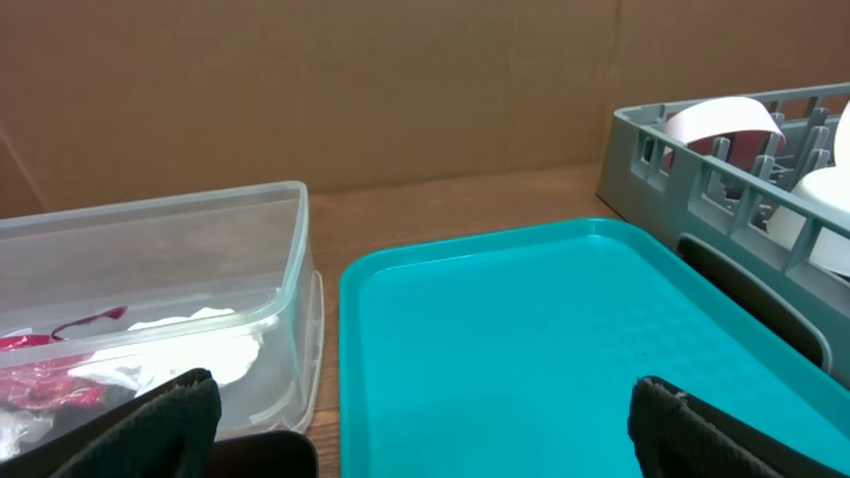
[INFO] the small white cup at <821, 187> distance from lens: 0.312 metres
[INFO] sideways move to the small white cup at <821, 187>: Right by 0.289 metres
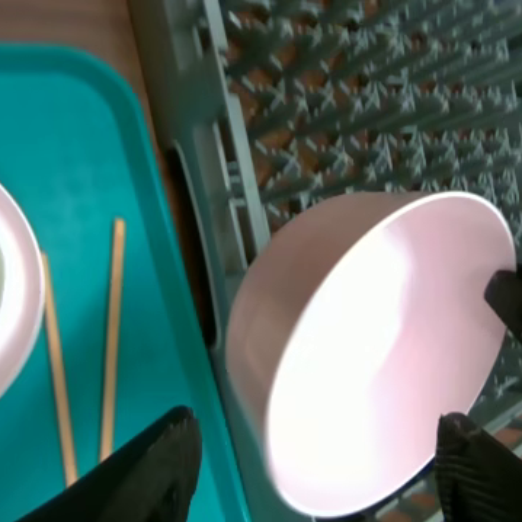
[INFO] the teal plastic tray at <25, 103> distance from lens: 0.305 metres
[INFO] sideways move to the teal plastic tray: Left by 0.191 metres
